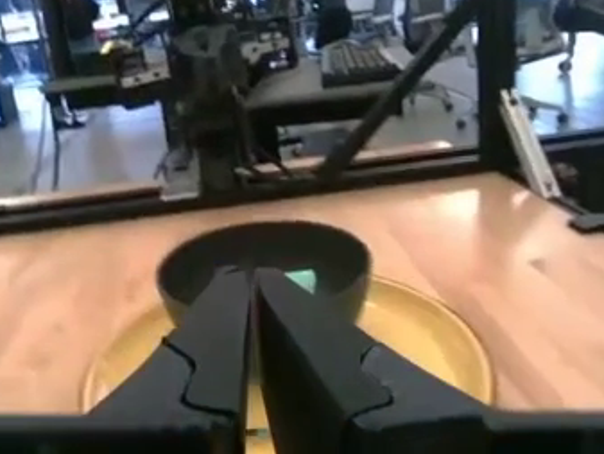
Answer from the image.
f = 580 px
> How much distance separates the camera from the surface at [241, 302]? Reply in plain English.
Close to 3.5 inches.
> please estimate depth for the surface at [502, 230]
Reply in plain English.
About 24.3 inches from the camera.
> Depth estimate for the surface at [450, 230], please. Reply in plain English.
I'd estimate 24.7 inches.
> For the surface at [18, 97] and the surface at [436, 275], whose distance to the camera is larger? Reply in plain English.
The surface at [18, 97], I'd say.
